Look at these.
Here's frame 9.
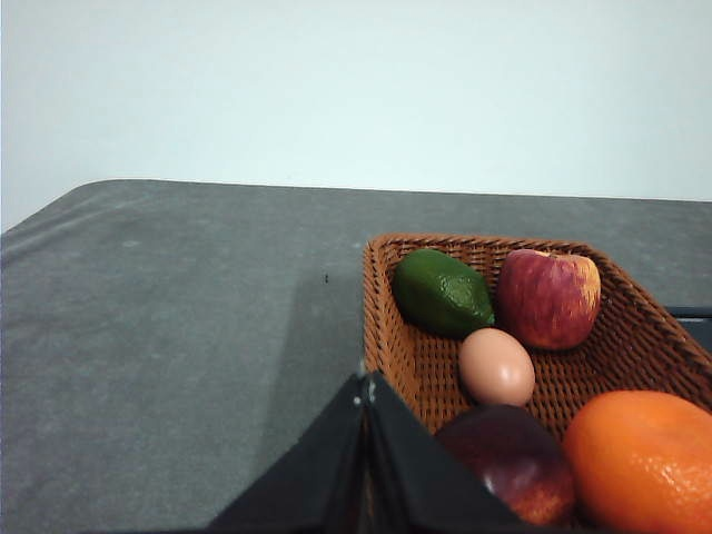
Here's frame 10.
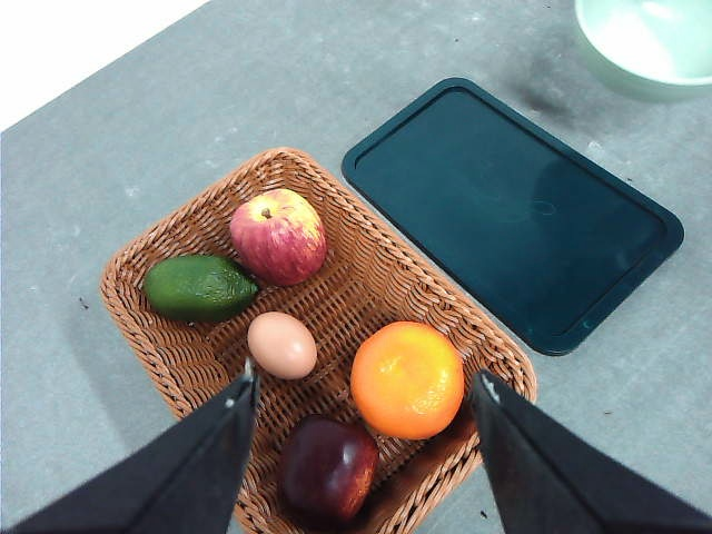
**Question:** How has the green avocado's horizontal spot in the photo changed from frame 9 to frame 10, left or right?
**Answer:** Left.

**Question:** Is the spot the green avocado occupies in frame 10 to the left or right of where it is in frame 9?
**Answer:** Left.

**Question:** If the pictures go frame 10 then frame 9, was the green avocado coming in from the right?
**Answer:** No.

